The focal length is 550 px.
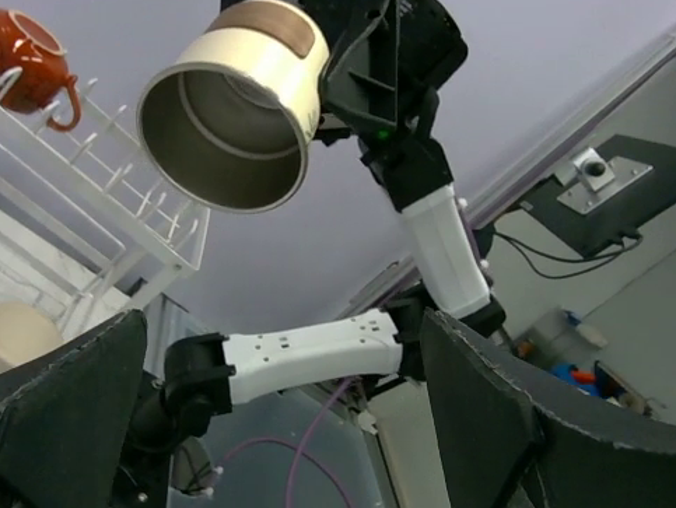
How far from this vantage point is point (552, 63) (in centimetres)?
80.4

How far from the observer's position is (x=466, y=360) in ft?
0.375

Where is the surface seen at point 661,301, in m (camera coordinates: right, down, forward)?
(1.819, 0.268, 3.152)

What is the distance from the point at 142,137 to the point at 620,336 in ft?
11.224

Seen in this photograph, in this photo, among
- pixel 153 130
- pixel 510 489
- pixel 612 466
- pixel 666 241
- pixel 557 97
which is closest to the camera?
pixel 612 466

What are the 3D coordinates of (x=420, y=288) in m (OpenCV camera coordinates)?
(0.095, 0.041, 0.644)

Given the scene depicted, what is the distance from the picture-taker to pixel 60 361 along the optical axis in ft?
0.351

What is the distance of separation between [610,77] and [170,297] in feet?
2.502

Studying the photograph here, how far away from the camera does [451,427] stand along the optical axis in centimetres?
12.5

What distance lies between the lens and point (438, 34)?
1.309 feet

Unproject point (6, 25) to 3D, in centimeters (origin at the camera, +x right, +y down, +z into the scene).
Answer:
(-26.5, -18.3, 41.8)

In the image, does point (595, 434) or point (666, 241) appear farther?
point (666, 241)

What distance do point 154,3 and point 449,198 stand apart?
1.516 feet

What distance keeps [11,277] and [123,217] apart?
11.80 inches

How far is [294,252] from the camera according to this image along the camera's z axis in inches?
34.57

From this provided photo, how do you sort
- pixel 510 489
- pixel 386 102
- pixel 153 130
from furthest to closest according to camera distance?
pixel 386 102, pixel 153 130, pixel 510 489

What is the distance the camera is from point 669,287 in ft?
10.413

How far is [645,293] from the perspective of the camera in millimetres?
3252

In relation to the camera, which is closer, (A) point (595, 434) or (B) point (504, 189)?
(A) point (595, 434)

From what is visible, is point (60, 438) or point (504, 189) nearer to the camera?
point (60, 438)

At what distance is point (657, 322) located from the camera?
3.085m

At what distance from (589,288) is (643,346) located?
434 millimetres

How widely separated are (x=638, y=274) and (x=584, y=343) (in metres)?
0.552
